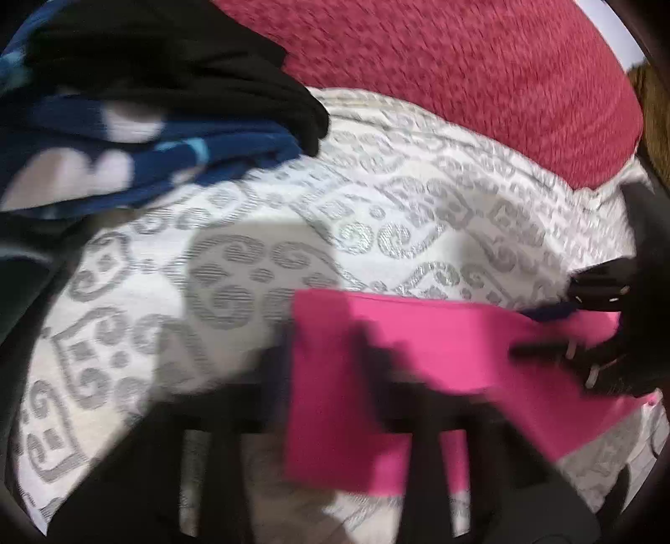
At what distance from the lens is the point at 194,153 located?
0.444 feet

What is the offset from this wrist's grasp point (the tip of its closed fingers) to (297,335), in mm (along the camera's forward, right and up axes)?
(-10, -14, 1)

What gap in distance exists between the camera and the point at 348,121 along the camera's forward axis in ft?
0.894

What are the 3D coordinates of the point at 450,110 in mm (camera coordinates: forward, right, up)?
(305, 187, 236)

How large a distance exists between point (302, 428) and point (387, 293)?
9.1cm

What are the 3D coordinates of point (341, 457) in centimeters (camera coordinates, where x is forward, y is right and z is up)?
(9.2, 0.6, -8.6)

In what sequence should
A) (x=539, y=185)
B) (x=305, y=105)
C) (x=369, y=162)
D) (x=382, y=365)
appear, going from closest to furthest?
(x=382, y=365), (x=305, y=105), (x=369, y=162), (x=539, y=185)

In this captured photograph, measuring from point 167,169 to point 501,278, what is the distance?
10.32 inches

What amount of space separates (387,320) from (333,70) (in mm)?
315

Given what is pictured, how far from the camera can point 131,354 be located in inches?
3.89

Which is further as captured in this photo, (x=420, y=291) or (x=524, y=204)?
(x=524, y=204)

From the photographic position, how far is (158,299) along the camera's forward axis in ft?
0.392

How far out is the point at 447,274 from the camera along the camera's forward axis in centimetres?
17.1

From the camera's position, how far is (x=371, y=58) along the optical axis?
25.1 centimetres

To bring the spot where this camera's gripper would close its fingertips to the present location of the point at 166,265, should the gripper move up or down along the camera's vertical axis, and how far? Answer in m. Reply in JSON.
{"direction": "up", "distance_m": 0.035}

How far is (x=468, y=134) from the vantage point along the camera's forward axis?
304mm

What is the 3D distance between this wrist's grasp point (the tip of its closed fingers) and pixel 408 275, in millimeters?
68

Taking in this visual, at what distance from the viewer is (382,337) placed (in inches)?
5.02

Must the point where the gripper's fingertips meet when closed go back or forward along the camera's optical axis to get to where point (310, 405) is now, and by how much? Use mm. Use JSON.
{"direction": "back", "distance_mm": 27}

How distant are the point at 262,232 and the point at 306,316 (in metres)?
0.064

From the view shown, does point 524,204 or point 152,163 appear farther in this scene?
point 524,204

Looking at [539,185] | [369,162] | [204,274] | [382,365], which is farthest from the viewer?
[539,185]

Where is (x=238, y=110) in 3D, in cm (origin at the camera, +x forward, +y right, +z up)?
(14.1, -5.9, 10.3)

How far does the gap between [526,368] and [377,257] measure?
0.133 meters

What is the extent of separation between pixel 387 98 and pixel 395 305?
297 mm

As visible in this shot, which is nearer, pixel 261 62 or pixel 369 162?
pixel 261 62

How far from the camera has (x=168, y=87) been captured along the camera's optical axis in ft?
0.324
